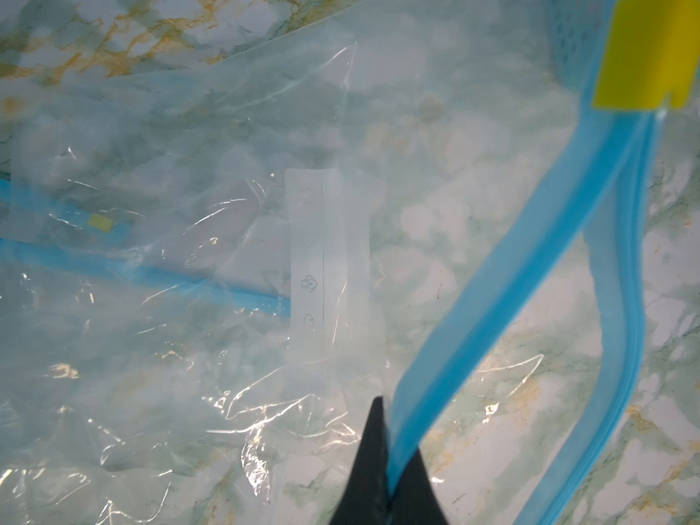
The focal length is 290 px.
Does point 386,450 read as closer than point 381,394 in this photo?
Yes

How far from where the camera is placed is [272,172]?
0.228 m

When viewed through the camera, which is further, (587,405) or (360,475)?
(587,405)

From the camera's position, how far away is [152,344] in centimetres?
23.5

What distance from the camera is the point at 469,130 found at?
0.736ft

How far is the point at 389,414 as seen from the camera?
0.286ft

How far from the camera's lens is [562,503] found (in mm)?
243

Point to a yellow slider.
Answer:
[652, 54]

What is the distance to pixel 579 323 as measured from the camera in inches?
9.23

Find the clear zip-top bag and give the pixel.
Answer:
(176, 317)

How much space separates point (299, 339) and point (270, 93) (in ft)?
0.580

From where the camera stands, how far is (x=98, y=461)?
240mm

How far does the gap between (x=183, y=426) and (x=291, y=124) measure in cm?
22.7

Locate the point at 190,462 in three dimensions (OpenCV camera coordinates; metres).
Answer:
(-0.116, 0.138, 0.241)

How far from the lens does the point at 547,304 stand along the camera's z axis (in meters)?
0.233

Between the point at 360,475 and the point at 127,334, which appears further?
the point at 127,334

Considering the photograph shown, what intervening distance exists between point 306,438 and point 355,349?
7.5cm

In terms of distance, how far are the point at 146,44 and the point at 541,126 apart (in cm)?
30.9

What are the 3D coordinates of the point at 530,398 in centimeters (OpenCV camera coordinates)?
(15.4, 10.8, 23.8)
